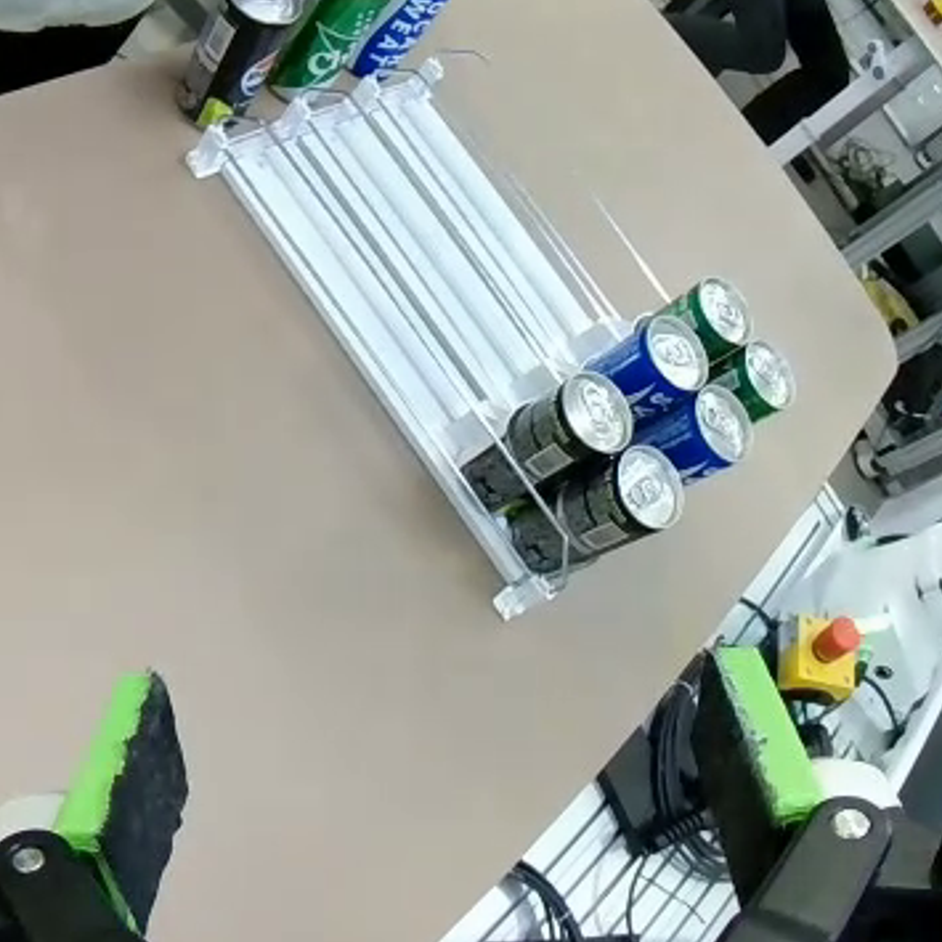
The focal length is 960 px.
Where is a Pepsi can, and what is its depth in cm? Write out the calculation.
Position in the image: (659, 362)
Opposite edges: (628, 335), (682, 401)
Span in the image = √((682 − 628)² + (401 − 335)²) = 85 px
Physical span ≈ 5.3 cm
Distance from the camera = focal length × physical span / span in the image = 960 × 5.3 / 85 = 59.9 cm
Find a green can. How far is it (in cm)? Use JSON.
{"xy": [757, 375], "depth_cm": 61.1}
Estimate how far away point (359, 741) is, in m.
0.54
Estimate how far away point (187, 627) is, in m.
0.52
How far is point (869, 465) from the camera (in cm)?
247.4
